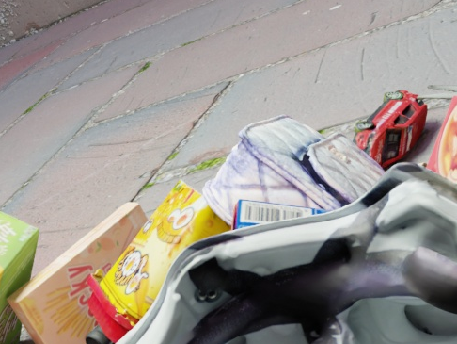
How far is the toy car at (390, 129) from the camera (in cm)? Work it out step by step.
Opposite edges: (421, 98), (367, 154)
Real size ≈ 7.5 cm
Apparent size = √((421 − 367)² + (154 − 98)²) = 78 px
Focal length ≈ 860 px
Depth = focal length × real size ÷ apparent size = 860 × 7.5 ÷ 78 = 82.7 cm
